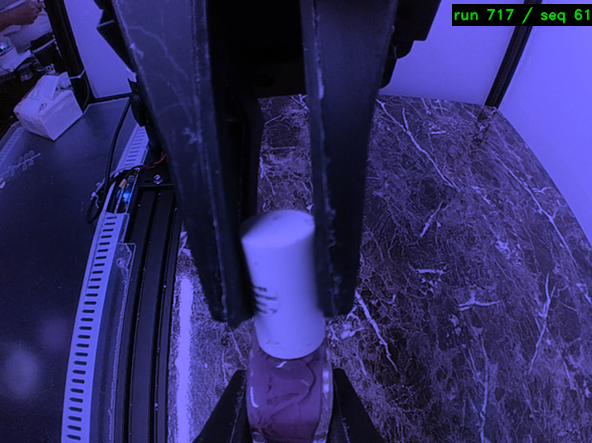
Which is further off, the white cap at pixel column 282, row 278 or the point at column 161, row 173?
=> the point at column 161, row 173
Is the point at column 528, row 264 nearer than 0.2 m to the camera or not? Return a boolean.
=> false
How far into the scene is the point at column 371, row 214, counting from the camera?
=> 0.43 m
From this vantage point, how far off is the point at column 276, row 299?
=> 0.06 m
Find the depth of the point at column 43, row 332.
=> 0.30 m
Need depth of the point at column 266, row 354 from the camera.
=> 0.07 m
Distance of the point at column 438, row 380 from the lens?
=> 0.29 m
